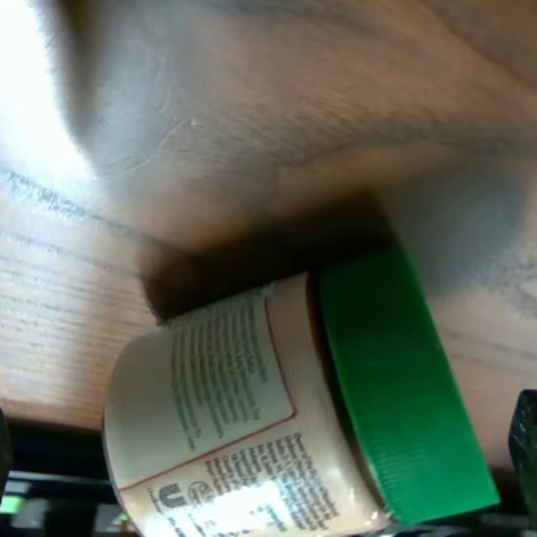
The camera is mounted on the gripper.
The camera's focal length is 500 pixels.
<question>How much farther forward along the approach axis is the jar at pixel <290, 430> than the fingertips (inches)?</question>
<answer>0.5 in.</answer>
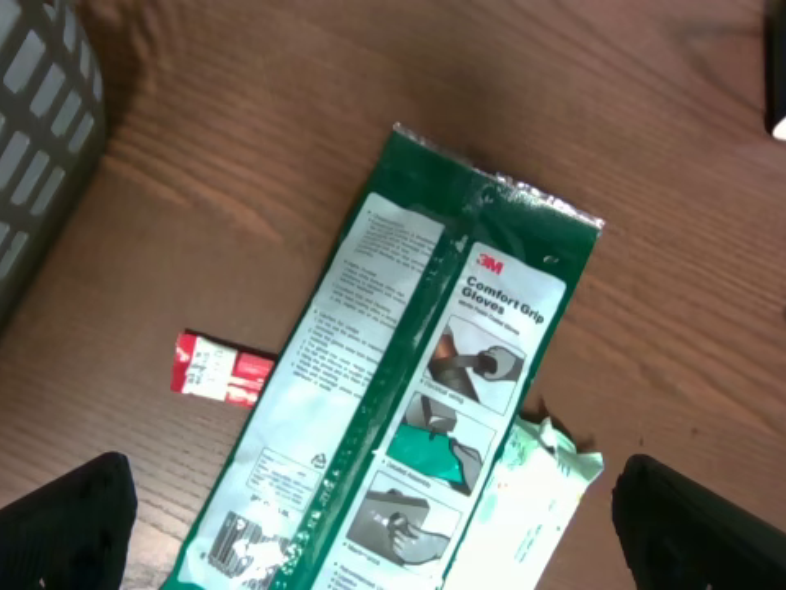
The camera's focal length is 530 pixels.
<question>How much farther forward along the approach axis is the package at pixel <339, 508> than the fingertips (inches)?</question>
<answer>5.2 in.</answer>
